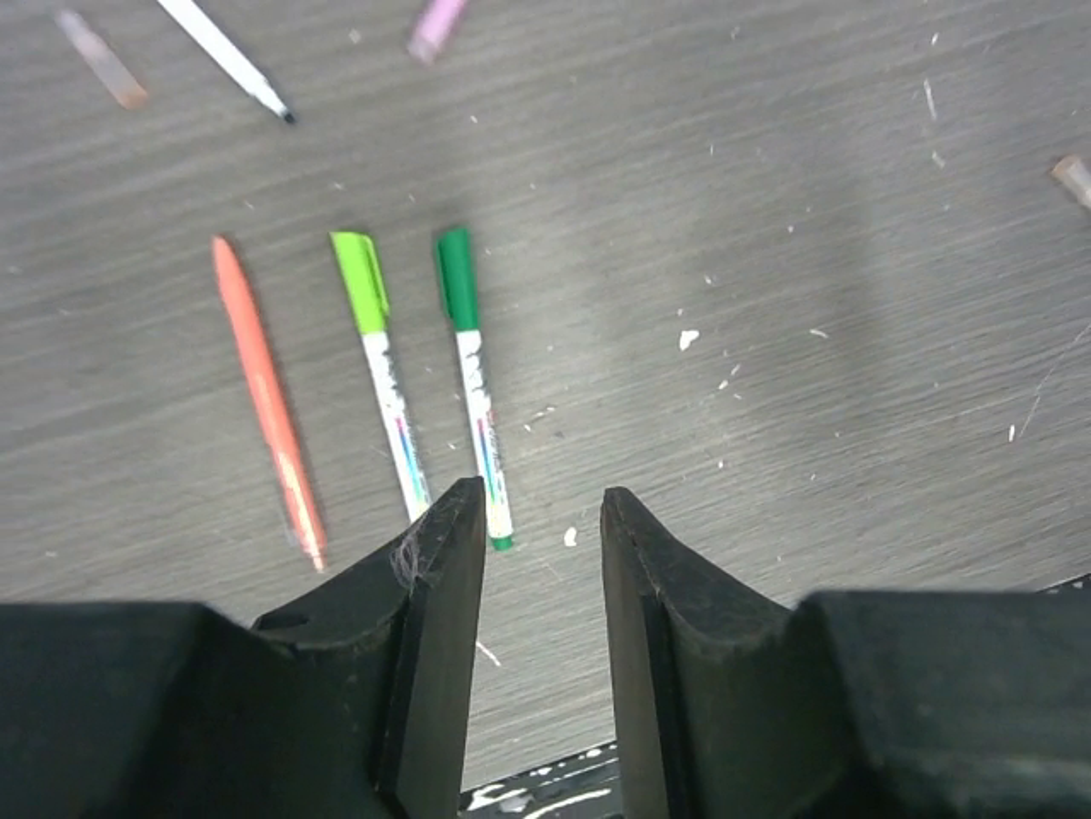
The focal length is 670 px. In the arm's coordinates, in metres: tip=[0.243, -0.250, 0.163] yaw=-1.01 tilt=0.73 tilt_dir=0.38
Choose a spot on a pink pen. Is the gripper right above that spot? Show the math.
Pink pen: at (427, 41)
Spot straight below the gripper: (485, 396)
Error right in the image ≈ -0.023 m
Error up in the image ≈ 0.138 m
Image right, in the arm's axes = (cos(yaw), sin(yaw)) = (cos(-1.01), sin(-1.01)) = (0.532, -0.847)
Image up, in the arm's axes = (-sin(yaw), cos(yaw)) = (0.847, 0.532)
Move = error right × image right + error up × image up = -0.023 × (0.532, -0.847) + 0.138 × (0.847, 0.532) = (0.105, 0.093) m
Goal = tip + move = (0.243, -0.250) + (0.105, 0.093) = (0.348, -0.157) m
Distance to move = √(0.105² + 0.093²) = 0.140 m
Lined up (within 0.02 m)? 0.140 ≥ 0.02, so no
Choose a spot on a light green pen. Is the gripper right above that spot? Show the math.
Light green pen: at (353, 248)
Spot straight below the gripper: (485, 396)
Error right in the image ≈ -0.053 m
Error up in the image ≈ 0.060 m
Image right, in the arm's axes = (cos(yaw), sin(yaw)) = (cos(-1.01), sin(-1.01)) = (0.532, -0.847)
Image up, in the arm's axes = (-sin(yaw), cos(yaw)) = (0.847, 0.532)
Move = error right × image right + error up × image up = -0.053 × (0.532, -0.847) + 0.060 × (0.847, 0.532) = (0.023, 0.077) m
Goal = tip + move = (0.243, -0.250) + (0.023, 0.077) = (0.266, -0.173) m
Distance to move = √(0.023² + 0.077²) = 0.080 m
Lined up (within 0.02 m)? 0.080 ≥ 0.02, so no
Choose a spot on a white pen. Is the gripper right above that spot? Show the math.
White pen: at (275, 103)
Spot straight below the gripper: (485, 396)
Error right in the image ≈ -0.081 m
Error up in the image ≈ 0.114 m
Image right, in the arm's axes = (cos(yaw), sin(yaw)) = (cos(-1.01), sin(-1.01)) = (0.532, -0.847)
Image up, in the arm's axes = (-sin(yaw), cos(yaw)) = (0.847, 0.532)
Move = error right × image right + error up × image up = -0.081 × (0.532, -0.847) + 0.114 × (0.847, 0.532) = (0.053, 0.129) m
Goal = tip + move = (0.243, -0.250) + (0.053, 0.129) = (0.296, -0.121) m
Distance to move = √(0.053² + 0.129²) = 0.139 m
Lined up (within 0.02 m)? 0.139 ≥ 0.02, so no
